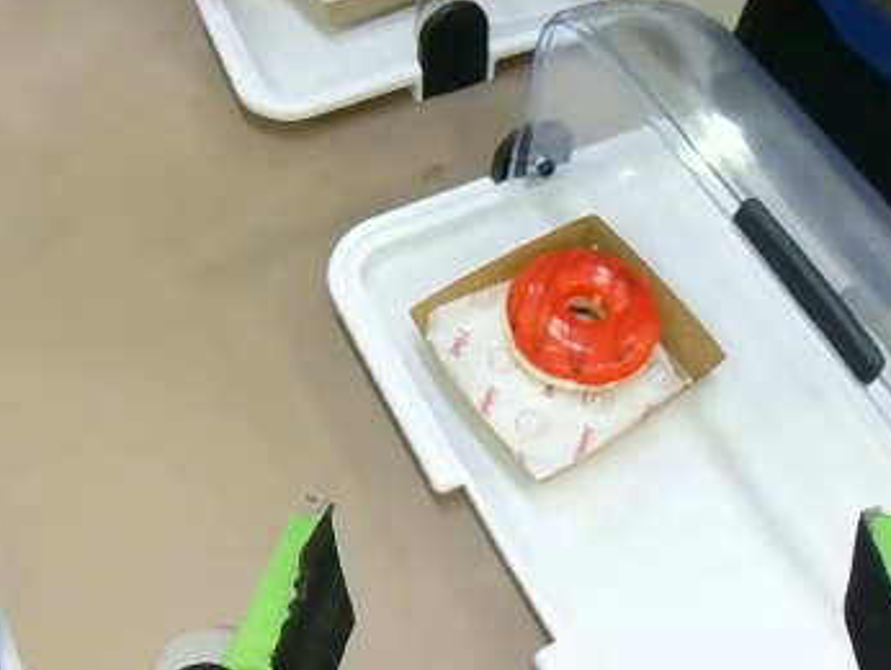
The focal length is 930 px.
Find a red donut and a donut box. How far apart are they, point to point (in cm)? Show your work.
Red donut: at (585, 323), depth ≈ 53.9 cm
Donut box: at (552, 426), depth ≈ 52.9 cm
Offset in the image plane ≈ 6.2 cm
Depth offset = 53.9 − 52.9 = 1.0 cm
Distance = √(offset in the image plane² + depth offset²) = √(6.2² + 1.0²) = 6.3 cm
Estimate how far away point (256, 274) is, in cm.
56.5
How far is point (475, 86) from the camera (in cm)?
68.5
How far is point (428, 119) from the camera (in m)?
0.661
